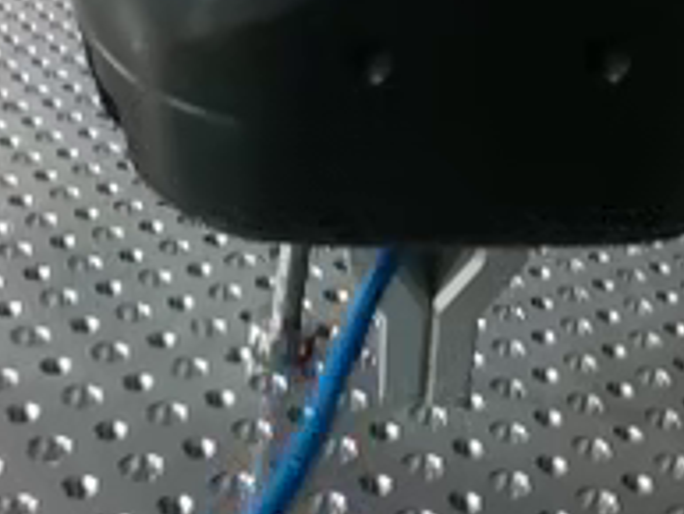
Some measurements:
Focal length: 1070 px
**Question:** What distance separates pixel (143, 292) from the camera? Tell me briefly.
**Answer:** 0.292 meters from the camera.

**Question:** Pixel (139, 242) vs pixel (384, 462): is the first one farther from the camera? Write 1 for yes and 0 for no.
**Answer:** 1

**Question:** Please tell me the depth of pixel (629, 395) as seen from the camera. Answer in a sentence.
**Answer:** The camera is 0.283 meters from pixel (629, 395).

**Question:** Between pixel (409, 487) and pixel (668, 345), which is further from where the shot was taken? Tell me briefly.
**Answer:** Pixel (668, 345).

**Question:** How far away from the viewer does pixel (83, 90) sit? Answer in a sentence.
**Answer:** The camera is 0.418 meters from pixel (83, 90).

**Question:** Please give distance of pixel (668, 345) from pixel (629, 395). Answer in a sentence.
**Answer:** They're about 0.034 meters apart.

**Question:** How long would a straight line from pixel (384, 462) to pixel (83, 90) be? Tell me briefly.
**Answer:** Approximately 0.234 meters.

